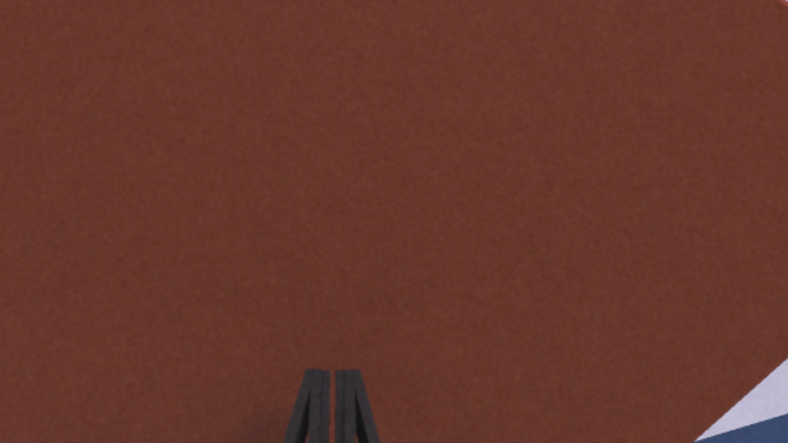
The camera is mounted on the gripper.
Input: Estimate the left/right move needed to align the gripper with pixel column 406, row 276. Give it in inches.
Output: The horizontal offset in the image from the tool tip to pixel column 406, row 276 is 0.5 in to the right.
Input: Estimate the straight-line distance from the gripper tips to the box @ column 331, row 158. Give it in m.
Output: From the end effector fingertips to the box @ column 331, row 158 it is 0.042 m.
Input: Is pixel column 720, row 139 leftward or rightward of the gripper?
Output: To grasp pixel column 720, row 139, the jaws have to slide right.
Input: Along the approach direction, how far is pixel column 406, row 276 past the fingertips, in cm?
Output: The axial distance from the jaws to pixel column 406, row 276 is 1.1 cm.
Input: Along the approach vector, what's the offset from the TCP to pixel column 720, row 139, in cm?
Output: Ignoring sideways offset, pixel column 720, row 139 is ahead of the fingertips along the gripper's axis by 1.6 cm.
